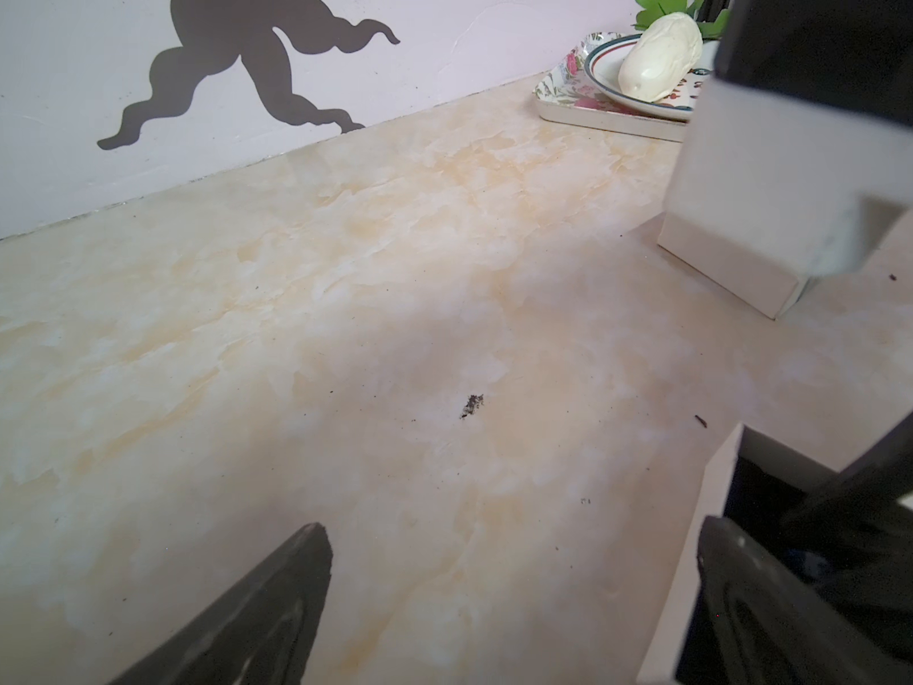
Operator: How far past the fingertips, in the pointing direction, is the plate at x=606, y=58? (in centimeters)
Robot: approx. 37.4 cm
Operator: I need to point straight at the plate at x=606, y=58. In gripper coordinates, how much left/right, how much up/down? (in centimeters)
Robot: right: 9.2 cm and up: 13.7 cm
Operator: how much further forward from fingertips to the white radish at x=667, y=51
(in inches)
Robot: approx. 12.4 in
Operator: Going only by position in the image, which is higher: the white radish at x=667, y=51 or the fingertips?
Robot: the white radish at x=667, y=51
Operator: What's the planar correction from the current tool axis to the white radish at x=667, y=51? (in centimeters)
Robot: right: 12.9 cm and up: 13.5 cm
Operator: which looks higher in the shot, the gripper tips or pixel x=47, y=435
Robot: pixel x=47, y=435
